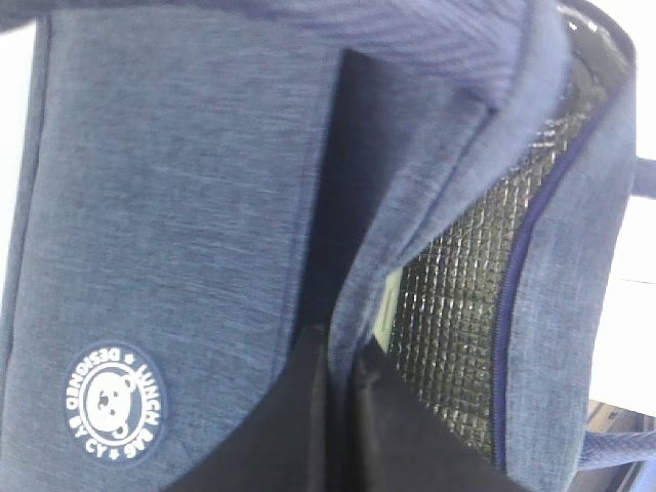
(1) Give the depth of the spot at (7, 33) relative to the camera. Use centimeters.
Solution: 21.2 cm.
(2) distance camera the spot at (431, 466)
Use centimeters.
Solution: 6.6 cm.
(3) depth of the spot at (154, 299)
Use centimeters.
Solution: 15.9 cm.
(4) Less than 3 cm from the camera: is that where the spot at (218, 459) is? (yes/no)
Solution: No.
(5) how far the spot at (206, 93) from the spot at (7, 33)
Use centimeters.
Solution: 12.2 cm.
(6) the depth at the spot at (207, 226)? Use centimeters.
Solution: 15.1 cm.
